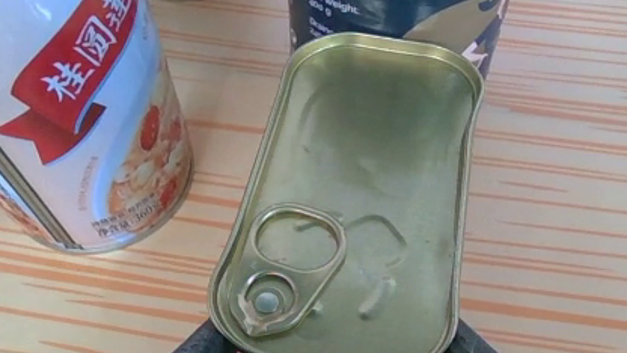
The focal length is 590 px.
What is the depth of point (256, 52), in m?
0.233
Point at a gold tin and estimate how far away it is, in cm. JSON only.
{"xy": [335, 281], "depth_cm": 13.3}
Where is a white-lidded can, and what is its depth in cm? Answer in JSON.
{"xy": [6, 26], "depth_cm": 11.4}
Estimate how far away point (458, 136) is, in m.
0.152
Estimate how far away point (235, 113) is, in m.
0.218
